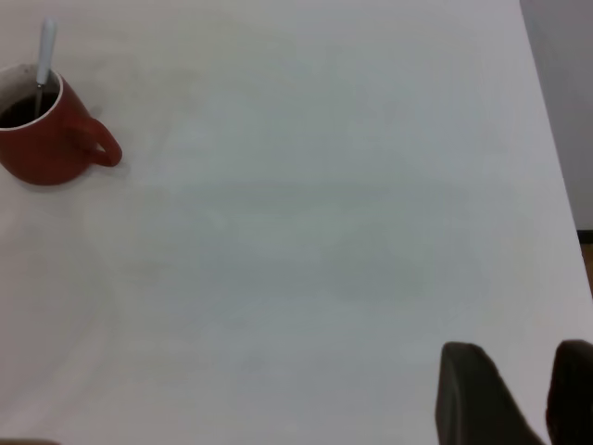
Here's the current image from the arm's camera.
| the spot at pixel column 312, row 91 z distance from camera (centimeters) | 62.2 |
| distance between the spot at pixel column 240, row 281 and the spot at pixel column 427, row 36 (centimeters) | 37.0 |
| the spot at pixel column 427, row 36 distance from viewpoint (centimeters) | 66.0 |
